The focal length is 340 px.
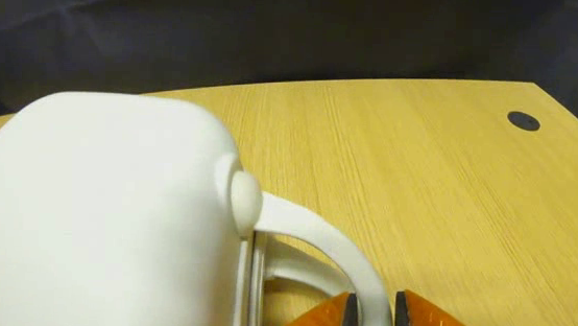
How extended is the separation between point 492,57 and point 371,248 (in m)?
0.430

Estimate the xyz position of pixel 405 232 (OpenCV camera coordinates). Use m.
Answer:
(0.100, 0.071, 0.272)

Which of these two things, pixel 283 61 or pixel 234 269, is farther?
pixel 283 61

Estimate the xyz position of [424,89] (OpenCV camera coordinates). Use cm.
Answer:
(20.1, -12.9, 46.1)

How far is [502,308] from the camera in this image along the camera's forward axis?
7.78 inches

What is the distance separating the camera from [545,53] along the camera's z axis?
430mm

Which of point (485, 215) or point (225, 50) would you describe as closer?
point (485, 215)

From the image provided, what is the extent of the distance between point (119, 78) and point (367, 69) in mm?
387

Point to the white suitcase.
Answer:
[77,260]

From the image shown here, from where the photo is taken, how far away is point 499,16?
0.390 m

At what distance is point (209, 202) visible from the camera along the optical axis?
5.90 inches

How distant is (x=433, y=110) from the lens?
1.374 feet

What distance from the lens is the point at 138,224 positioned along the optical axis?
0.132 metres

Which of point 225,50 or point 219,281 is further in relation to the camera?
point 225,50

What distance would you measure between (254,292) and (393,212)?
0.566ft

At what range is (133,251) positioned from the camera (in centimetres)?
12.6

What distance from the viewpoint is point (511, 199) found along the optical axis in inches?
11.29
